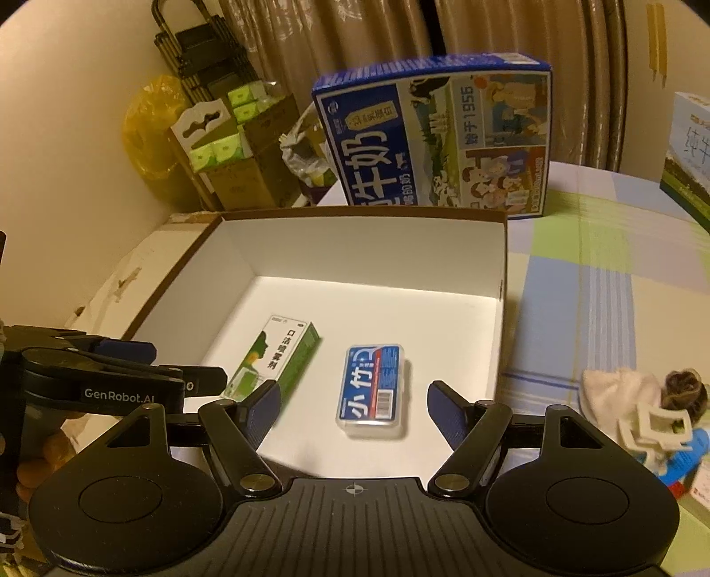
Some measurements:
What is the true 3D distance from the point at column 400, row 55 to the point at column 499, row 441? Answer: approx 61.2 inches
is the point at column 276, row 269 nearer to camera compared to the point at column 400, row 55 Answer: Yes.
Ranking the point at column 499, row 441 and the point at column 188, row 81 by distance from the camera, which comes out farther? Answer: The farther one is the point at column 188, row 81.
